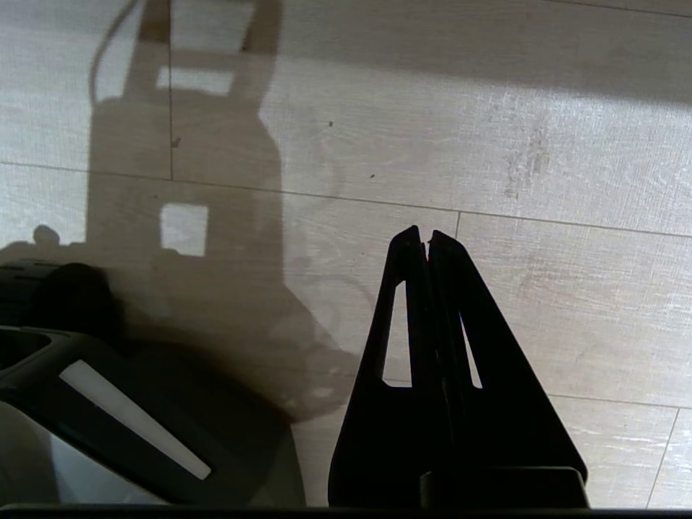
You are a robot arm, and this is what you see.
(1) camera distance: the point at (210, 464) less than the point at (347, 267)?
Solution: Yes
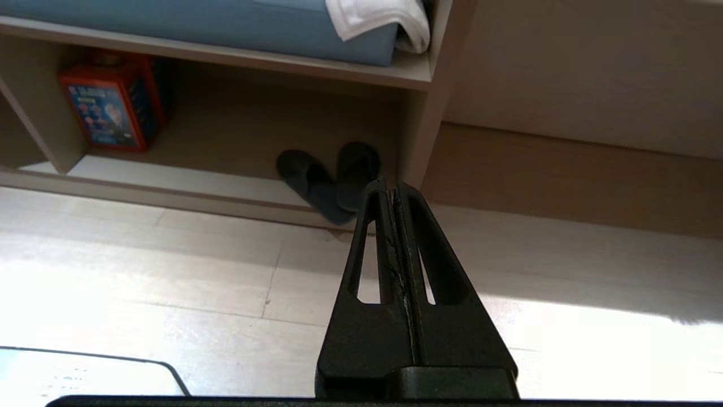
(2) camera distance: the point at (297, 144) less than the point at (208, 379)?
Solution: No
